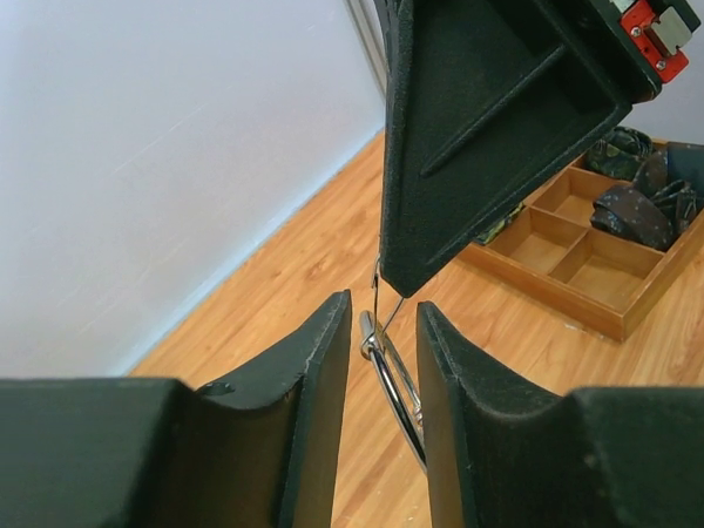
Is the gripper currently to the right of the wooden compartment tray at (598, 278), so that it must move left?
no

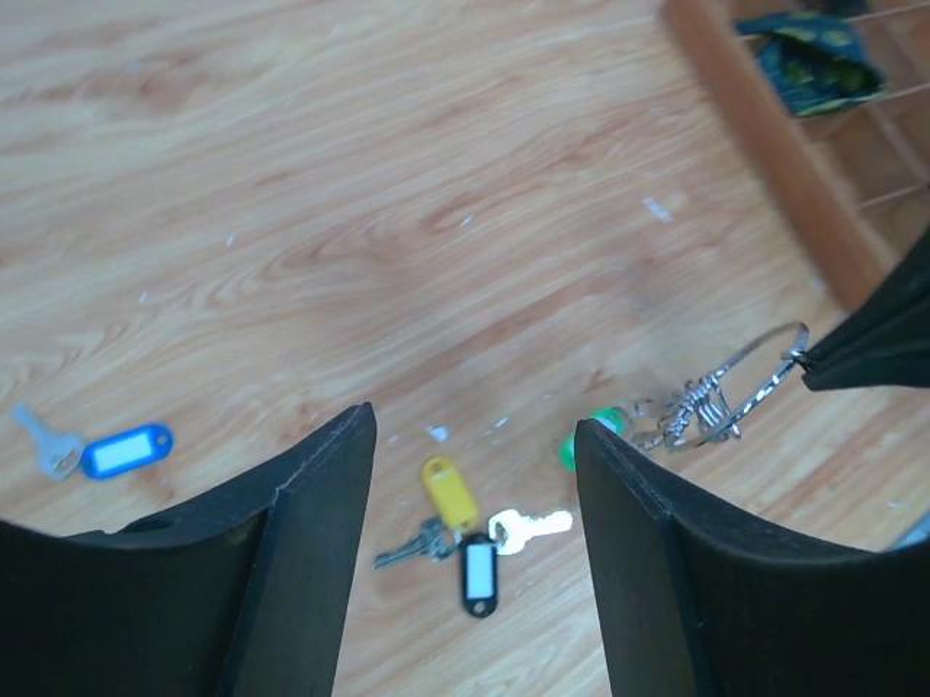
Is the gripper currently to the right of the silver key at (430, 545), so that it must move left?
yes

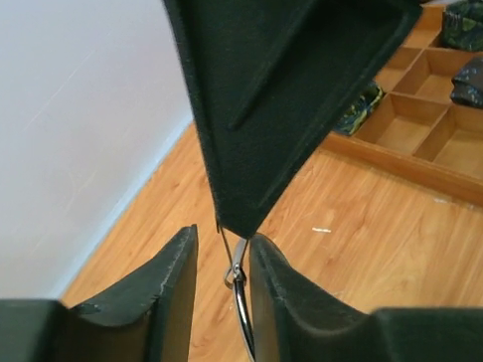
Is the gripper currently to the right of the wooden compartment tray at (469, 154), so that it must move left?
no

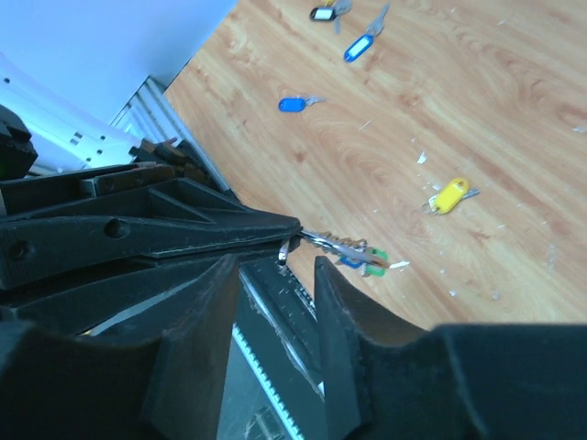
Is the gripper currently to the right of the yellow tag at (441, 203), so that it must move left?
no

